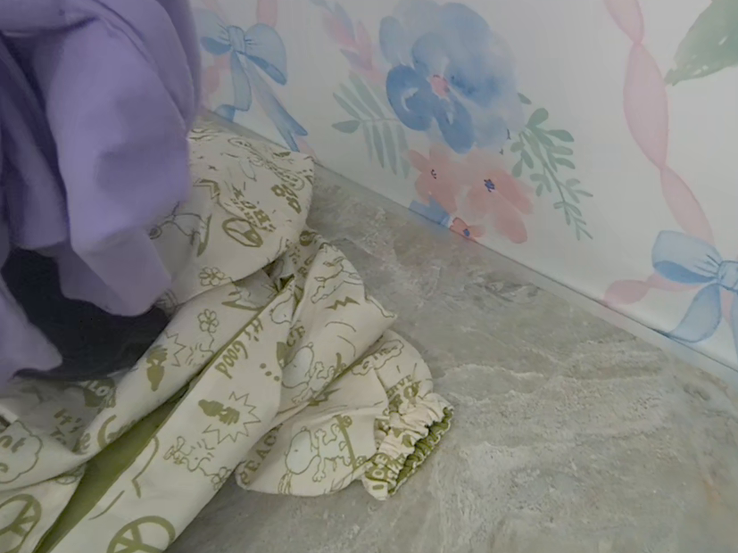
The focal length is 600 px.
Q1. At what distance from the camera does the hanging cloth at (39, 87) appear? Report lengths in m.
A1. 0.272 m.

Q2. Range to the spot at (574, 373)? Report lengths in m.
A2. 0.487 m.

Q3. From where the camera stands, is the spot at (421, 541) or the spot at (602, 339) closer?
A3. The spot at (421, 541).

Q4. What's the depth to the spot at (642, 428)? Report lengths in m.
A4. 0.446 m.

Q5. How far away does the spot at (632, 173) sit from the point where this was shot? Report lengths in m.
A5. 0.460 m.

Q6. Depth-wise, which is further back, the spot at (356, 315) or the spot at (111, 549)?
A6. The spot at (356, 315).

